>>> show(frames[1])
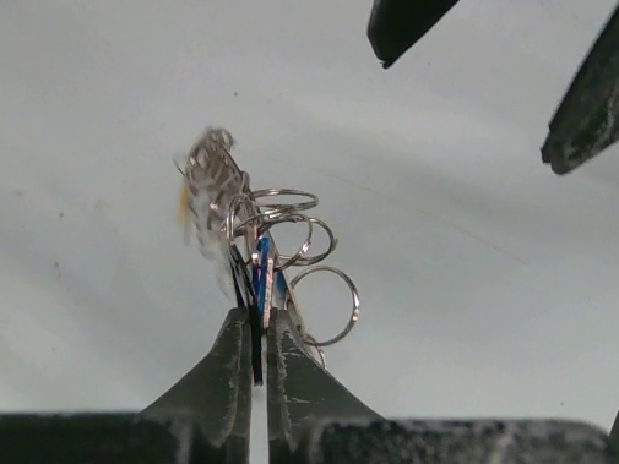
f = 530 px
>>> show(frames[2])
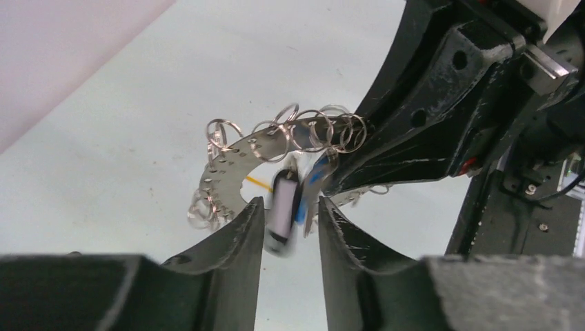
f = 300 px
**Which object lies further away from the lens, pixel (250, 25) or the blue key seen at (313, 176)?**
Pixel (250, 25).

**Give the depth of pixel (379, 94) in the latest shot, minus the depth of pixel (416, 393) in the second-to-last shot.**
-215 mm.

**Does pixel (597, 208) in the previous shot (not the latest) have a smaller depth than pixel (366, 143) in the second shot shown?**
No.

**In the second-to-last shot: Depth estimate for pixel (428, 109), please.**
478 mm.

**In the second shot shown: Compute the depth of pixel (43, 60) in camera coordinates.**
505 mm.

